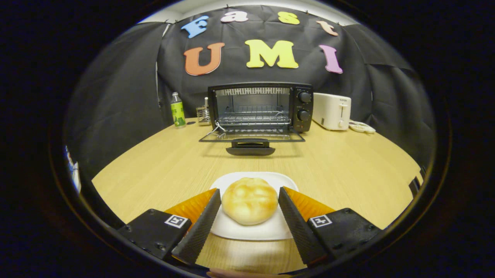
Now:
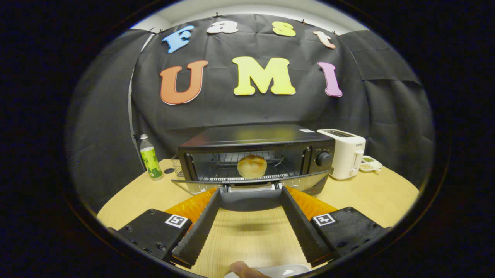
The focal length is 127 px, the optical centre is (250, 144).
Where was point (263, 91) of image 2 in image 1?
[271, 64]
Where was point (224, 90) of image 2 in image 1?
[238, 64]
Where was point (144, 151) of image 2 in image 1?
[174, 104]
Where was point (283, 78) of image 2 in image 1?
[288, 55]
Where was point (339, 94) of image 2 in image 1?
[339, 71]
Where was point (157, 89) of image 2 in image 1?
[181, 65]
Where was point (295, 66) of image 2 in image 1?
[299, 47]
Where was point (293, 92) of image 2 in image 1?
[296, 66]
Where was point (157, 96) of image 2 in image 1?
[182, 69]
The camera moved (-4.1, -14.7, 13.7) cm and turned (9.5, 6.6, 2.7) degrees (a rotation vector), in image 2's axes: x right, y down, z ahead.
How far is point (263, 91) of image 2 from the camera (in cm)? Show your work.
Same point in image 1: (271, 64)
Lens distortion: too large to triangulate
Depth by eye ≈ 60.4 cm
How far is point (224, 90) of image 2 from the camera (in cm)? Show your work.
Same point in image 1: (238, 64)
Lens distortion: too large to triangulate
Depth by eye ≈ 58.4 cm
